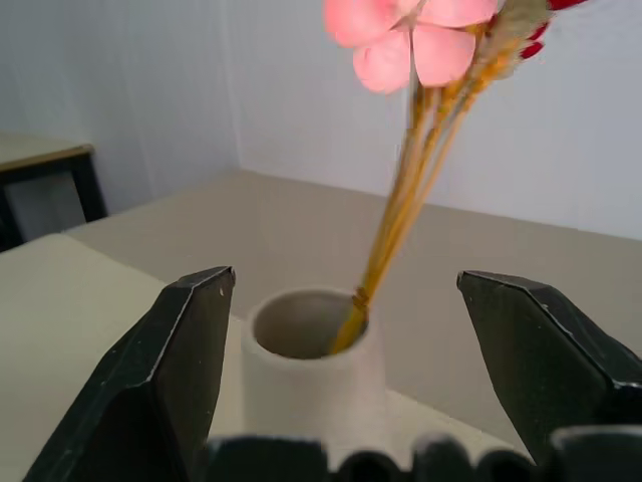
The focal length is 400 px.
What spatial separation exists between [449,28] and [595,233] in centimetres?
50.3

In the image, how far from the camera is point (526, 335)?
7.4 cm

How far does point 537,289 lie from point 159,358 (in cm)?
6.8

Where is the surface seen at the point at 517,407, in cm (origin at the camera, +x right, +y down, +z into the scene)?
(4.0, 3.3, 7.8)

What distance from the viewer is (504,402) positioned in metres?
0.08

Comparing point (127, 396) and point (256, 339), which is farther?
point (256, 339)

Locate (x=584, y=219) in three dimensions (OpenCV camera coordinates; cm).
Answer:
(34.0, -2.7, 49.5)

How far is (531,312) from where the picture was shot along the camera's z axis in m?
0.07

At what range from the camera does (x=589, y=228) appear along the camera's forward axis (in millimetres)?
497

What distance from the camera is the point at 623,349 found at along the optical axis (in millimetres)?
62

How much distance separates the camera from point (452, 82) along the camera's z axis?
11.3cm

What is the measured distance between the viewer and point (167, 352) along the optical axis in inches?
2.43

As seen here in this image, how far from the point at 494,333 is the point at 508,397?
0.53 inches

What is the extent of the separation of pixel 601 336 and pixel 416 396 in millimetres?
230

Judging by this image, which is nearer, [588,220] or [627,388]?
[627,388]

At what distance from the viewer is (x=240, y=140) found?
0.82 metres

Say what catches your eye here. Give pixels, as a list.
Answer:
- stems [399,226]

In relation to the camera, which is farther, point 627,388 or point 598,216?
point 598,216
